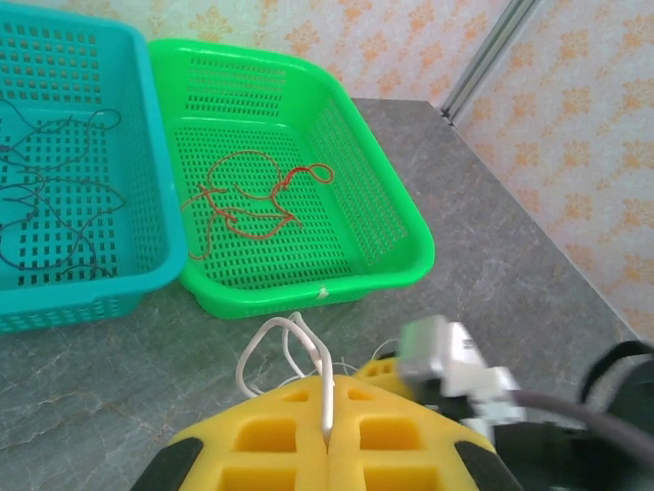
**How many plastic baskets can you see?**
Two baskets.

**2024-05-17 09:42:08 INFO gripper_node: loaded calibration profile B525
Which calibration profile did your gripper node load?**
B525

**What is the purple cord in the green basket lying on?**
The cord there is red, not purple; it's lying on the basket's bottom.

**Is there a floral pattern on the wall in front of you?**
Yes, the wall has a floral pattern.

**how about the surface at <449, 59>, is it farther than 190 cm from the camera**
no

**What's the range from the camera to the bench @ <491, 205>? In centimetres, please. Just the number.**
69.0

